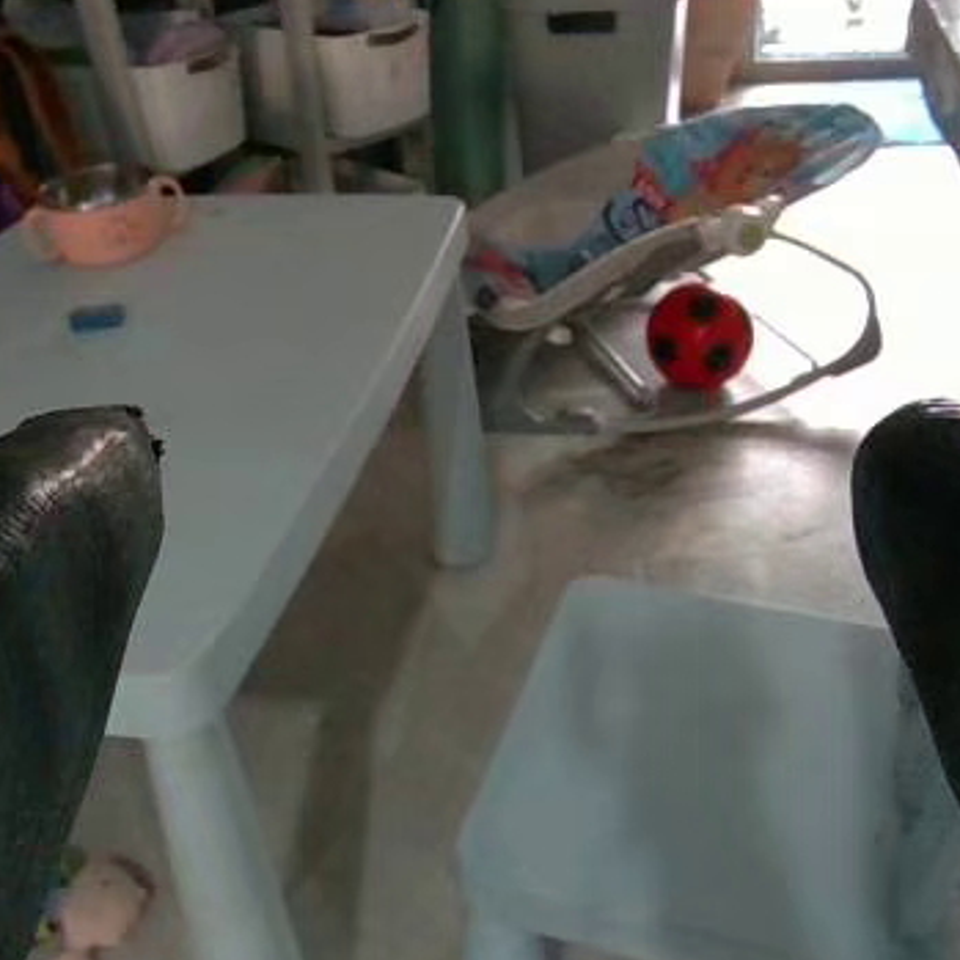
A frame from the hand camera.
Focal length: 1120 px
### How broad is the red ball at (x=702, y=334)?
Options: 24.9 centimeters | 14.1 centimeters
14.1 centimeters

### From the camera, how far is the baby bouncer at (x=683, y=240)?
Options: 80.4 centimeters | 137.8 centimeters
137.8 centimeters

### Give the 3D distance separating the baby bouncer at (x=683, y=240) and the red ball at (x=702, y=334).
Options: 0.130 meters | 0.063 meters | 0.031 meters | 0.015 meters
0.130 meters

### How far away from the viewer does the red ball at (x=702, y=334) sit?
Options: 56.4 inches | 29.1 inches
56.4 inches

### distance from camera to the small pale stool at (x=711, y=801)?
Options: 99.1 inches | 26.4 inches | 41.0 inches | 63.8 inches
26.4 inches

